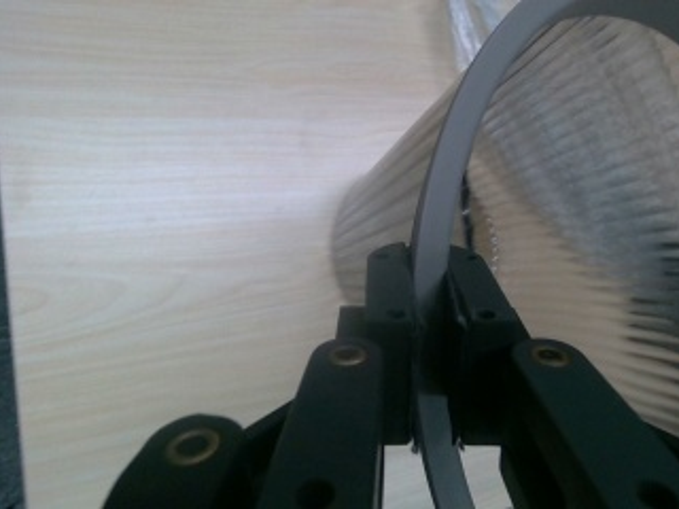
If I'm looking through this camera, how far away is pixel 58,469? 33.7cm.
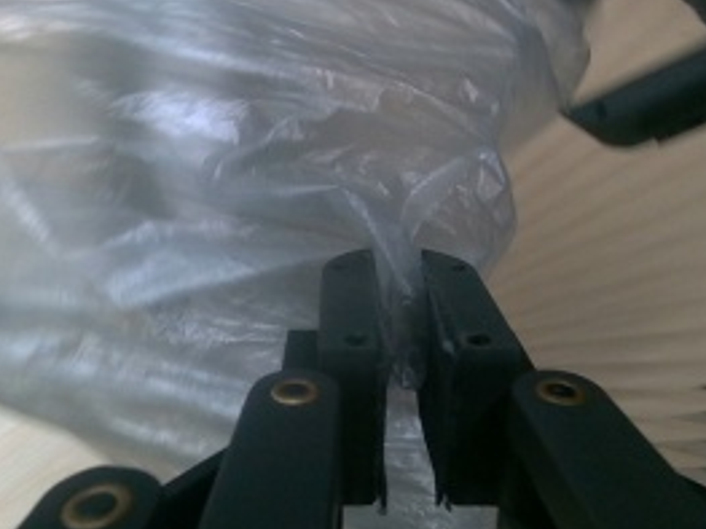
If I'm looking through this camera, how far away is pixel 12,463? 33.1cm.
